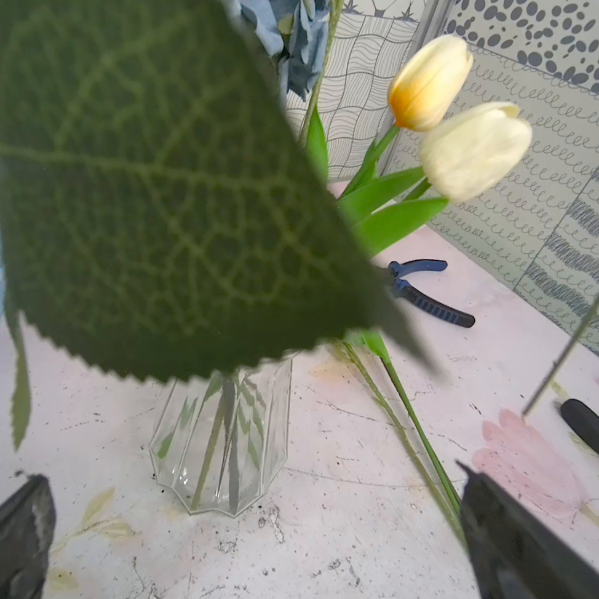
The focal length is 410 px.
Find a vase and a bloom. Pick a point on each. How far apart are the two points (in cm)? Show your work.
Vase: at (219, 440), depth ≈ 27.6 cm
Bloom: at (477, 145), depth ≈ 17.6 cm
Gap in the image plane ≈ 19.7 cm
Depth gap = 27.6 − 17.6 = 10.0 cm
Distance = √(gap in the image plane² + depth gap²) = √(19.7² + 10.0²) = 22.1 cm
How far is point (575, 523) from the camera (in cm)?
37.4
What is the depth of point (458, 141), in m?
0.18
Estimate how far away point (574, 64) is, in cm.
57.6
